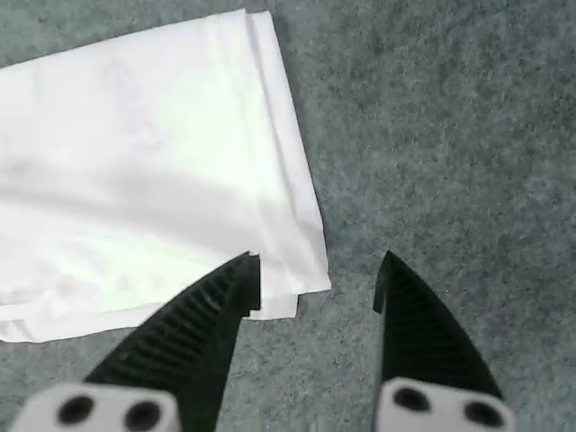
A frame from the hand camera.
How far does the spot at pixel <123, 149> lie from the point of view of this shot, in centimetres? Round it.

20 cm

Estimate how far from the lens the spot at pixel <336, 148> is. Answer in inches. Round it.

7 in

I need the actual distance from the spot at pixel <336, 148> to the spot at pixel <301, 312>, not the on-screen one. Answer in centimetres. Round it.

8 cm

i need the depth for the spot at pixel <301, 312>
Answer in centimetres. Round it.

21 cm

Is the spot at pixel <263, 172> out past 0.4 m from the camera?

no

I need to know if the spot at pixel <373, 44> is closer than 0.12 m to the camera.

no

